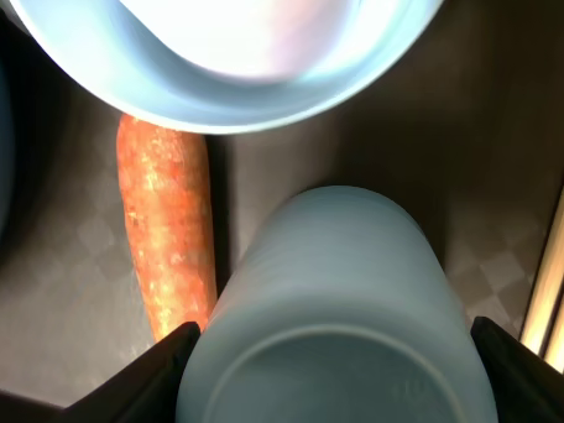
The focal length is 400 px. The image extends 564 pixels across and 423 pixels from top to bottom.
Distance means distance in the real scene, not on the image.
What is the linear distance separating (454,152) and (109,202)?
0.129 meters

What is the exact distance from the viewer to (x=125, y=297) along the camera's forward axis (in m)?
0.162

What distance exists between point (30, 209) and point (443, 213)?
156 millimetres

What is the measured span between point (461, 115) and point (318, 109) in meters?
0.066

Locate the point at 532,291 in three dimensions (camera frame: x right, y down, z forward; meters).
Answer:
(0.091, 0.029, 0.137)

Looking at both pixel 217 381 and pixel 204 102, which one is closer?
pixel 217 381

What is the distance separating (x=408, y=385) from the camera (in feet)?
0.212

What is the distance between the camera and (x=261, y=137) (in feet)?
0.482

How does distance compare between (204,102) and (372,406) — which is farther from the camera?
(204,102)

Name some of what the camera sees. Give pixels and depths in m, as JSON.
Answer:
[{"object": "carrot", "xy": [166, 223], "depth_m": 0.128}]

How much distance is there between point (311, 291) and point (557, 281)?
0.363 ft

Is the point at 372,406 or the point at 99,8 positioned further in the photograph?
the point at 99,8

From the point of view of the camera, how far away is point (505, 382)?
7.0 centimetres

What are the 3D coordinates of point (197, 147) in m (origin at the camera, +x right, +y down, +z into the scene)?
(-0.026, -0.020, 0.130)

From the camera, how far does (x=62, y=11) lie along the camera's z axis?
11.0 centimetres

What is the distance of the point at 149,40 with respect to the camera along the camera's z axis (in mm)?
126

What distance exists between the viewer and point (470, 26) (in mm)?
131

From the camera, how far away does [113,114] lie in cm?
15.5
